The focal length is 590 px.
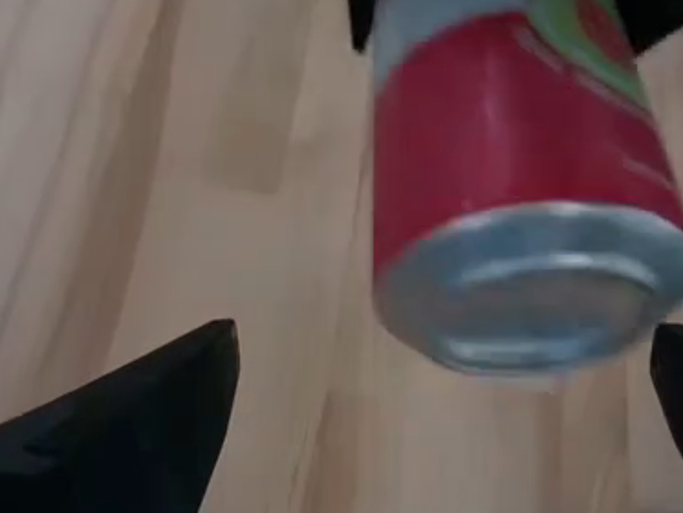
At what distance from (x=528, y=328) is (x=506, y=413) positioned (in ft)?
0.761

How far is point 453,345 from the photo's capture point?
12.4cm

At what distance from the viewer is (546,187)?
0.314 feet

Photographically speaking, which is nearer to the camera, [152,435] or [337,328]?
[152,435]

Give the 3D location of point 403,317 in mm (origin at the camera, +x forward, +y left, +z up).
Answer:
(120, -13, -12)

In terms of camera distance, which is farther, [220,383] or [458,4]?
[458,4]

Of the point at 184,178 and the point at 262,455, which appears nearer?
the point at 262,455

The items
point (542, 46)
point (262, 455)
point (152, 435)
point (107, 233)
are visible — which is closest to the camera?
point (152, 435)

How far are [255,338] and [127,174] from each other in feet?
0.373

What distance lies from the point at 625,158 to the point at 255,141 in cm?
27.9

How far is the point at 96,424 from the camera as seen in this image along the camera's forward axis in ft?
0.227

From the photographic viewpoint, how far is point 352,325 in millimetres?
331

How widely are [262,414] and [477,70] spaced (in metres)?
0.235

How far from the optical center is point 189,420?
0.287 ft

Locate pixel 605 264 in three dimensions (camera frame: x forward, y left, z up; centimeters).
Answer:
(9.9, -4.6, -0.1)

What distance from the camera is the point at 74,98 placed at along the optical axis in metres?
0.344

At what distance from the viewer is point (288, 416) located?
1.011 feet

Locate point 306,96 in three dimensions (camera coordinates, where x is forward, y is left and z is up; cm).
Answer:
(37.4, 2.1, 10.0)

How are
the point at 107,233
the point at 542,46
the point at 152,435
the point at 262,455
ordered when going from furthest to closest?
the point at 107,233 > the point at 262,455 > the point at 542,46 > the point at 152,435

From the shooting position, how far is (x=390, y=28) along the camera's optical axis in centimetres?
13.8

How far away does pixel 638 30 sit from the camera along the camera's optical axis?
153 millimetres

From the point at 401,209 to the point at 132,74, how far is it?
29.4cm

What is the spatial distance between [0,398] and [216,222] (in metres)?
0.130
